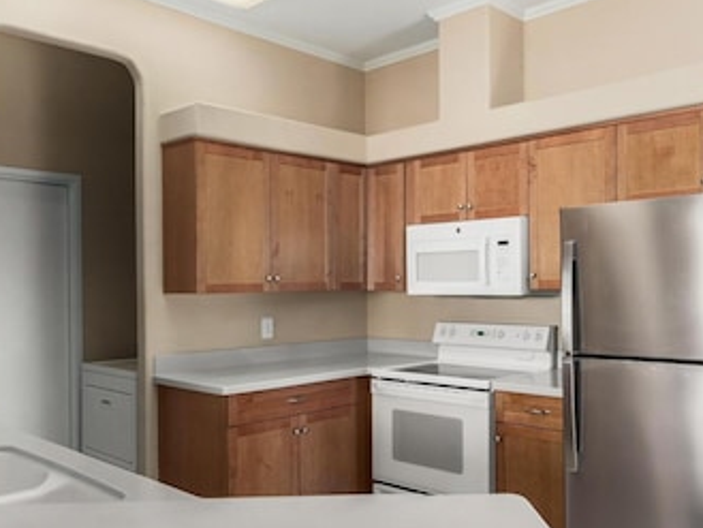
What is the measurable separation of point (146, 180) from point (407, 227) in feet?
4.72

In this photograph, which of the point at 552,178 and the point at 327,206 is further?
the point at 327,206

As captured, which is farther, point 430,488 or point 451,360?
point 451,360

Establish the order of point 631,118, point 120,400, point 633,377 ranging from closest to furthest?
1. point 633,377
2. point 631,118
3. point 120,400

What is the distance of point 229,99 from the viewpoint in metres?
3.98

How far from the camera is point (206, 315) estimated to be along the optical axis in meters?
3.81

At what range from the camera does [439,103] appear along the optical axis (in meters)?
4.12

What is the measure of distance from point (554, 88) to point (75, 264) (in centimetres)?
308

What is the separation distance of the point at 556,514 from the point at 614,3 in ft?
8.22

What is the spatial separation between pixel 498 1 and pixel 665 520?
8.69 feet

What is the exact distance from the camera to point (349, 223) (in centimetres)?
417

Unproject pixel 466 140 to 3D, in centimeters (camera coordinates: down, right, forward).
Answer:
(-66, 62, 372)

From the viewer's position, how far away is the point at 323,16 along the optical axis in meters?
3.91

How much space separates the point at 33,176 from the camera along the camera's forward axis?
14.1 ft

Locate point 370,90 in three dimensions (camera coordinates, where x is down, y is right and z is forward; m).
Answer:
(-1.16, 0.14, 4.72)

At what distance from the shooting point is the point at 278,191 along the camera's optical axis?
12.5 ft

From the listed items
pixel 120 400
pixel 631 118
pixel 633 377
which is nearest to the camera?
pixel 633 377

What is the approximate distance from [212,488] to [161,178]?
5.20ft

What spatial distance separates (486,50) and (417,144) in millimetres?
627

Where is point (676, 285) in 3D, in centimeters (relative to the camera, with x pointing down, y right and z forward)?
(7, 110, 230)

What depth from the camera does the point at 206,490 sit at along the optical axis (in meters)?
3.27

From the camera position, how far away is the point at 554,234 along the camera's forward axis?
335cm

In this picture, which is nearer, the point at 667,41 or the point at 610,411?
the point at 610,411
